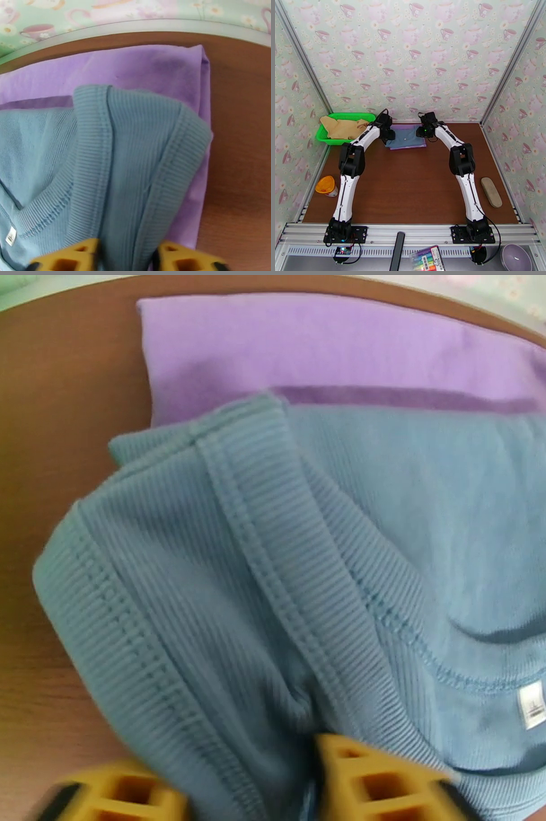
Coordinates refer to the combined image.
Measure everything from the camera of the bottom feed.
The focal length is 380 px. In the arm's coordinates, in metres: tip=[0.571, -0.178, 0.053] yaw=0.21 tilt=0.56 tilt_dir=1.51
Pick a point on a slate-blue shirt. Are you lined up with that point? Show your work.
Slate-blue shirt: pixel (459, 526)
Where the gripper would land: (271, 744)
Gap right in the image ≈ 0.066 m
Gap up in the image ≈ 0.061 m
Image right, in the arm's axes = (cos(yaw), sin(yaw)) = (cos(0.21), sin(0.21)) = (0.978, 0.208)
Image up, in the arm's axes = (-sin(yaw), cos(yaw)) = (-0.208, 0.978)
Move = gap right * image right + gap up * image up = 0.066 * (0.978, 0.208) + 0.061 * (-0.208, 0.978) = (0.052, 0.073) m
Target = tip + move = (0.571, -0.178) + (0.052, 0.073) = (0.623, -0.105) m
Length of the move = sqrt(0.052^2 + 0.073^2) = 0.090 m
Lined up (within 0.02 m)? 0.090 >= 0.02, so no
